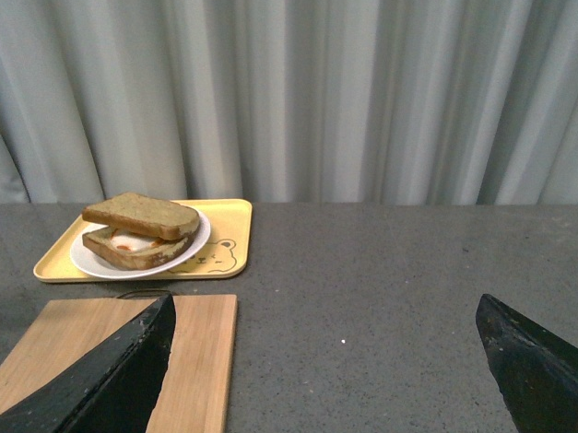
| plate in view | yes |
| depth to the spot at x=302, y=113 (mm) | 681 |
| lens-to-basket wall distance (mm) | basket wall not found |
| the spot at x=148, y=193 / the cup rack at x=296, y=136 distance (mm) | not in view |
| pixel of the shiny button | not visible |
